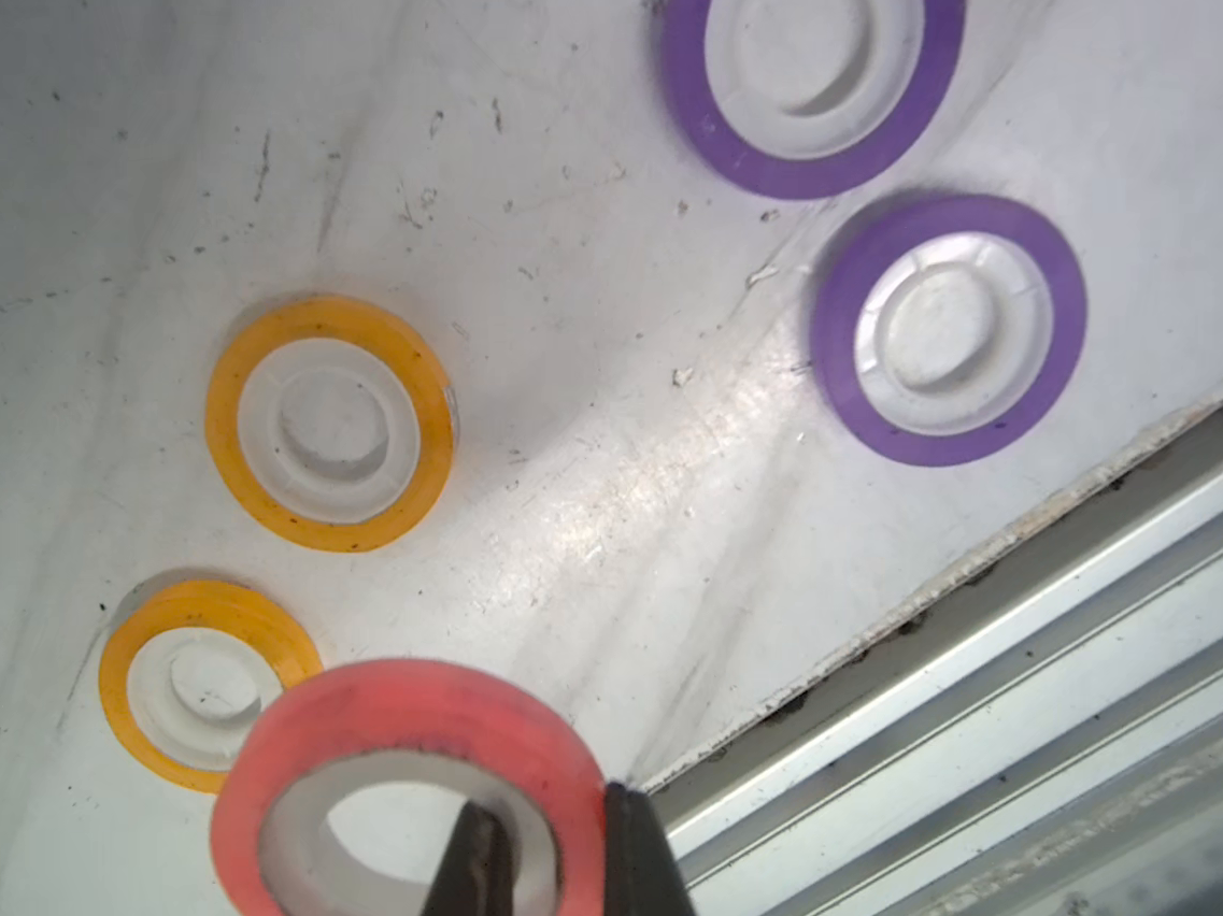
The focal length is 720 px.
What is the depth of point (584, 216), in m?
0.145
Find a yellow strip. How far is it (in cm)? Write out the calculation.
Position in the image: (316, 318)
Edges: (242, 331), (424, 514)
Apparent size = √((424 − 242)² + (514 − 331)²) = 258 px
Real size ≈ 5.4 cm
Distance from the camera = focal length × real size / apparent size = 720 × 5.4 / 258 = 15.1 cm
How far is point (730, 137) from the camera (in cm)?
13.9
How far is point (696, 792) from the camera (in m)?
0.194
